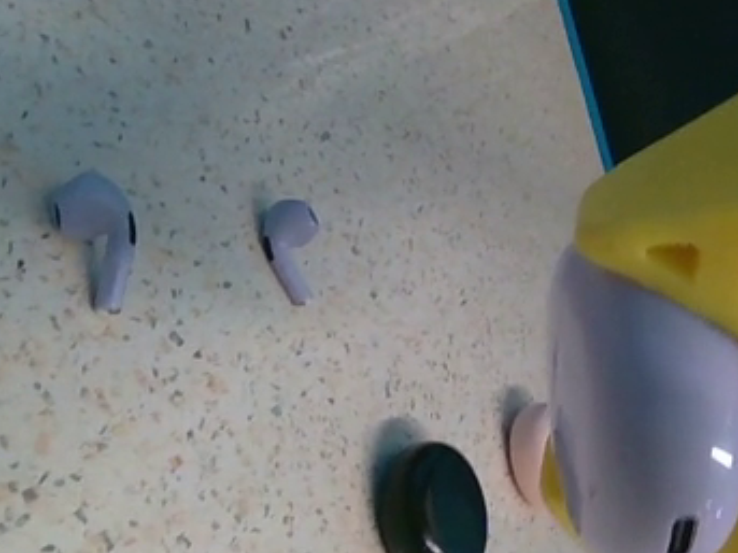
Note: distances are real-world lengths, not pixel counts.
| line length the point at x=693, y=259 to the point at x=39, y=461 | 14 cm |
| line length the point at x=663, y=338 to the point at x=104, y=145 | 17 cm |
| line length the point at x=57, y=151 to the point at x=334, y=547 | 13 cm |
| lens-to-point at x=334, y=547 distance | 25 cm |
